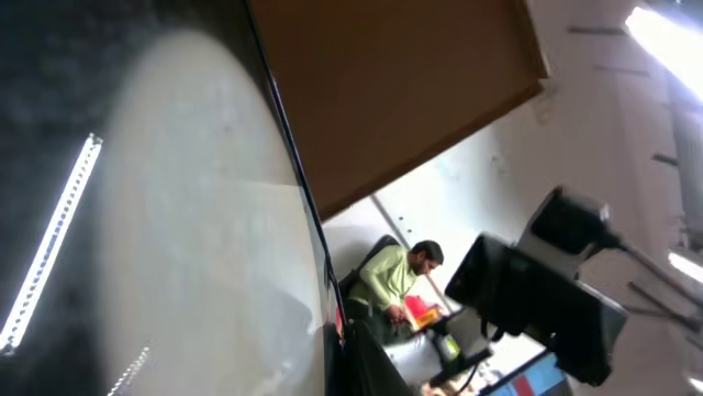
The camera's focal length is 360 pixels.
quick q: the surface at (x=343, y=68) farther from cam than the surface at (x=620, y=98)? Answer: no
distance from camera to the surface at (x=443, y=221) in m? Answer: 2.55 meters
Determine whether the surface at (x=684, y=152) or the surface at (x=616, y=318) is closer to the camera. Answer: the surface at (x=616, y=318)
